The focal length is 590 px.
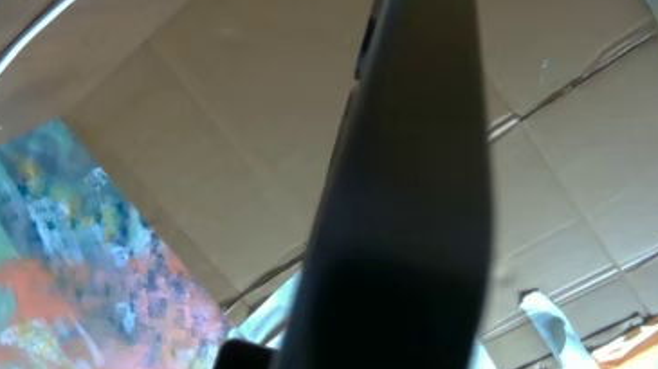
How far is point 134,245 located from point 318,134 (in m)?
0.396

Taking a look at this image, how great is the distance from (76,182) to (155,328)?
12.39 inches

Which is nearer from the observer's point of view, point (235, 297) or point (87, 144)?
point (87, 144)

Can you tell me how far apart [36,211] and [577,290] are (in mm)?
952

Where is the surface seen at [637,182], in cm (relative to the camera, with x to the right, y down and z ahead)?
(46.8, -0.2, 93.3)

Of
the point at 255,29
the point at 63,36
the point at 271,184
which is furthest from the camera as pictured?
the point at 271,184

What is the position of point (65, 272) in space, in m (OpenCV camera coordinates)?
(-0.497, 0.167, 1.062)

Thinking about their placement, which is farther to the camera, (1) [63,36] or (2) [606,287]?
(2) [606,287]

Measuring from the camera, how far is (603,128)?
2.990 ft

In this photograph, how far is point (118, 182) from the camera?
994 millimetres

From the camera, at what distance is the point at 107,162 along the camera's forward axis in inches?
38.75

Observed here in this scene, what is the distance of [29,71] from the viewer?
599 mm

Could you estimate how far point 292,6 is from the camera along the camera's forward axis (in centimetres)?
88.0

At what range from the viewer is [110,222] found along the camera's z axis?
102.0 cm

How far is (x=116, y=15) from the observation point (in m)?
0.652

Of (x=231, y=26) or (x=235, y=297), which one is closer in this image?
(x=231, y=26)

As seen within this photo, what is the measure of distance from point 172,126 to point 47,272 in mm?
395

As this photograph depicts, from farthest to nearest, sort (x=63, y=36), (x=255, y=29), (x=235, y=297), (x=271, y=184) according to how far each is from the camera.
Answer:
(x=235, y=297) → (x=271, y=184) → (x=255, y=29) → (x=63, y=36)

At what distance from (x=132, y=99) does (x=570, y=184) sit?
27.90 inches

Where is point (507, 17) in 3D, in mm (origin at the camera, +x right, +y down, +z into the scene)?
(252, -238, 869)

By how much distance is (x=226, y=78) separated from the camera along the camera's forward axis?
920mm

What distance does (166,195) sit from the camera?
3.262 ft

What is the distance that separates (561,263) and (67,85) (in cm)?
80.9
